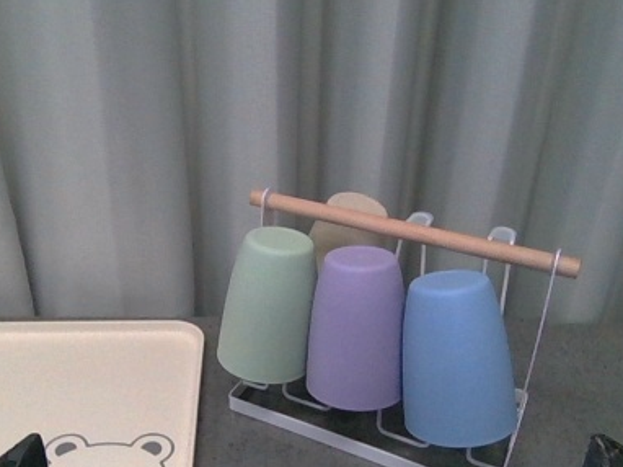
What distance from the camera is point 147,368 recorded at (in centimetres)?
59.8

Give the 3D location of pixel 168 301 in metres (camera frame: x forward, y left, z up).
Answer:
(0.691, 0.155, -0.073)

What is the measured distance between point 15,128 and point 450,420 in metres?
0.473

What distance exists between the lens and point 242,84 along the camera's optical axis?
2.015 feet

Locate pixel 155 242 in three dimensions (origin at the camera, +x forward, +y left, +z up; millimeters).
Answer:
(659, 160, -9)

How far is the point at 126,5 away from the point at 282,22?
136 mm

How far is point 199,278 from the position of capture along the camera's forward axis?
707 millimetres

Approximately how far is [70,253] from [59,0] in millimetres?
243

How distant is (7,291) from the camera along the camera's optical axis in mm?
662

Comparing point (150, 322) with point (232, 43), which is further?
point (150, 322)

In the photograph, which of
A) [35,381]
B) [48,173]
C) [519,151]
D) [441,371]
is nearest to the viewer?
[441,371]

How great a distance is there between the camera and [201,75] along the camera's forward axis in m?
0.626

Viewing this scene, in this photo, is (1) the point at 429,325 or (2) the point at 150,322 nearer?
(1) the point at 429,325

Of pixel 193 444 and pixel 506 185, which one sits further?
pixel 506 185

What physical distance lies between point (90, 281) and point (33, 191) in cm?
10.8

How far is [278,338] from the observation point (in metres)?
0.486

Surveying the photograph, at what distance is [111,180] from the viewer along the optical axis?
0.616 meters

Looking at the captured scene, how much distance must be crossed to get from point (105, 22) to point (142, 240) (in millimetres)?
209

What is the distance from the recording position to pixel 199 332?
0.647 m

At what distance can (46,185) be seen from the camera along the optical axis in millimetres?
627

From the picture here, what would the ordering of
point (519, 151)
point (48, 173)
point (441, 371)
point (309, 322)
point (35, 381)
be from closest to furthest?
point (441, 371)
point (309, 322)
point (35, 381)
point (48, 173)
point (519, 151)

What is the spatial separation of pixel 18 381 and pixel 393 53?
0.457 metres

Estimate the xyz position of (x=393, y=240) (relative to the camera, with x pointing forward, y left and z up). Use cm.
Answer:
(51.3, -6.3, -0.7)
